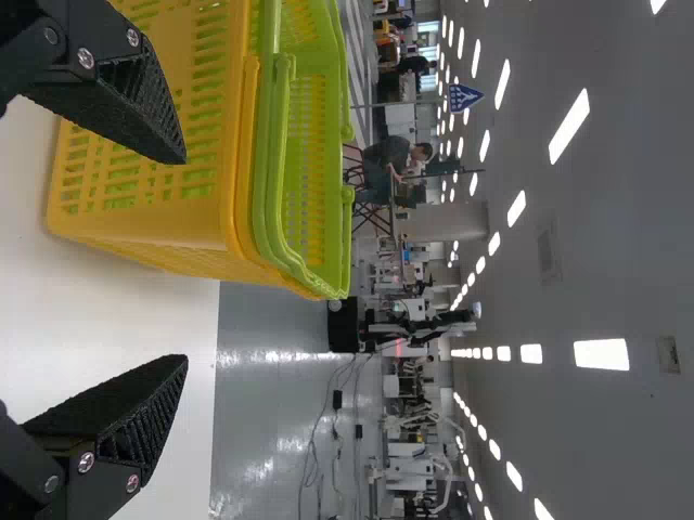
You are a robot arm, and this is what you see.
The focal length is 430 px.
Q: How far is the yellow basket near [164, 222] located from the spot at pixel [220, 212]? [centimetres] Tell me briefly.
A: It's about 5.4 cm.
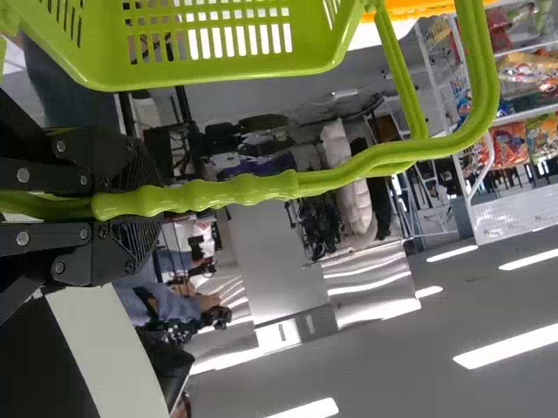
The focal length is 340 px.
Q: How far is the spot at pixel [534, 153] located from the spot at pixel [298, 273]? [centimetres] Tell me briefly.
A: It's about 308.8 cm.
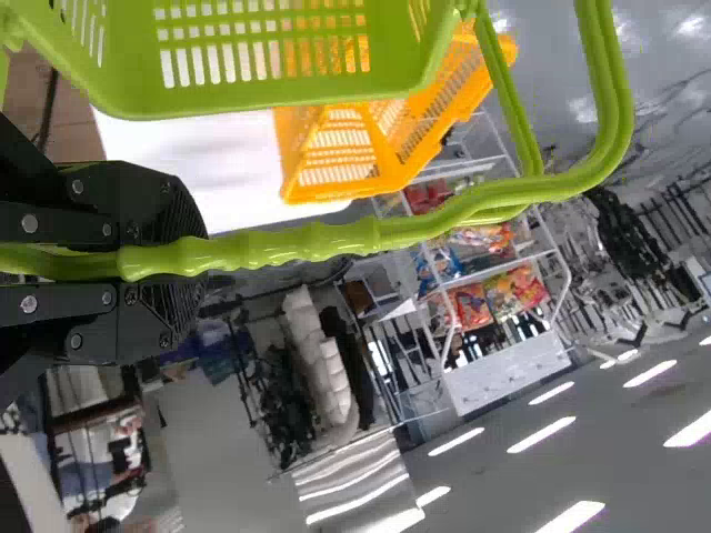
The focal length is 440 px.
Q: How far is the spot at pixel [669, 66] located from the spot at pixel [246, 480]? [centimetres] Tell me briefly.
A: It's about 528.3 cm.
